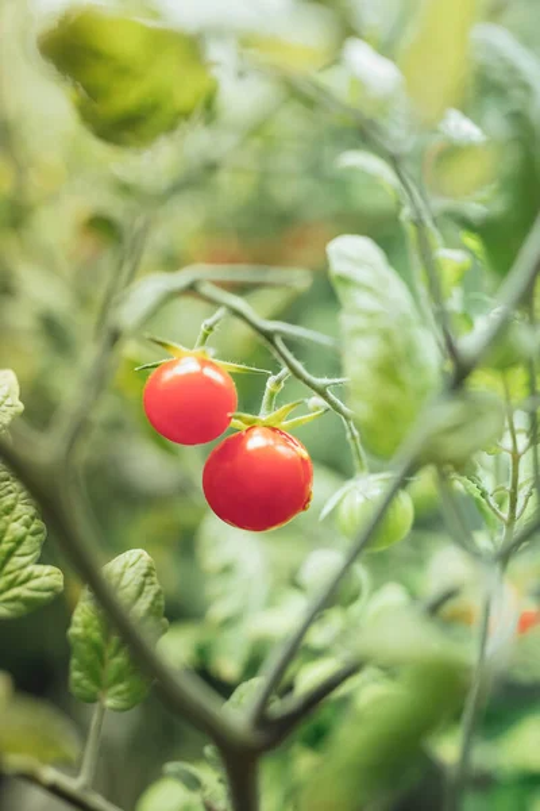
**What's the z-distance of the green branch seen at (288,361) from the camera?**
The green branch seen at (288,361) sits 28.9 cm from the camera.

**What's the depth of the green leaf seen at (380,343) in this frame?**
Looking through the camera, the green leaf seen at (380,343) is about 25.8 cm away.

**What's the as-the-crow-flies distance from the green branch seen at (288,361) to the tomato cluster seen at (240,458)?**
As the crow flies, the green branch seen at (288,361) to the tomato cluster seen at (240,458) is 2.8 cm.

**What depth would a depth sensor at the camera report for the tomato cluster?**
The tomato cluster lies at roughly 28.2 cm from the camera.

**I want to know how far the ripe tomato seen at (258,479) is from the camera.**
By my estimate, the ripe tomato seen at (258,479) is 28.0 cm from the camera.

